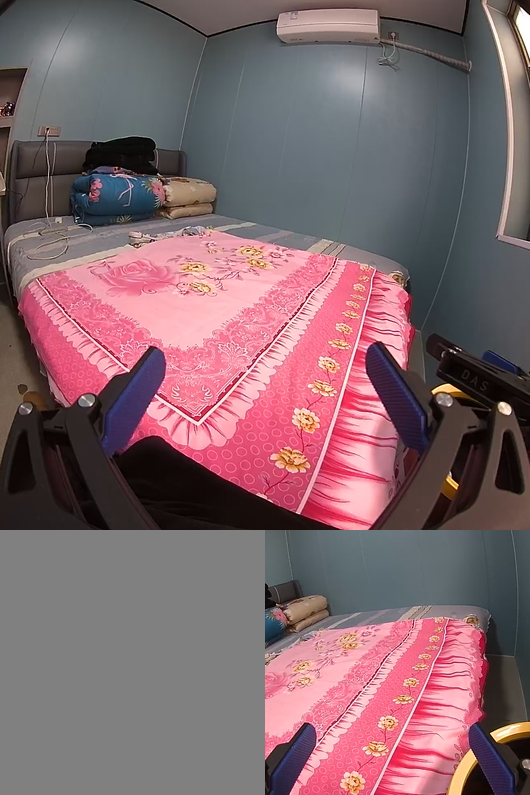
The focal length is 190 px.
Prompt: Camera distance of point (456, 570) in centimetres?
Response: Approximately 148 cm

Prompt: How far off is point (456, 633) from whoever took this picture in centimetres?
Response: Approximately 83 cm

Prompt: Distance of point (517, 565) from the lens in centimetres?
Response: Approximately 118 cm

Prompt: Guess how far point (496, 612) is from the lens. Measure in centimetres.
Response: Approximately 149 cm

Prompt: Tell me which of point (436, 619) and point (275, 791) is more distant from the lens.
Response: Point (436, 619)

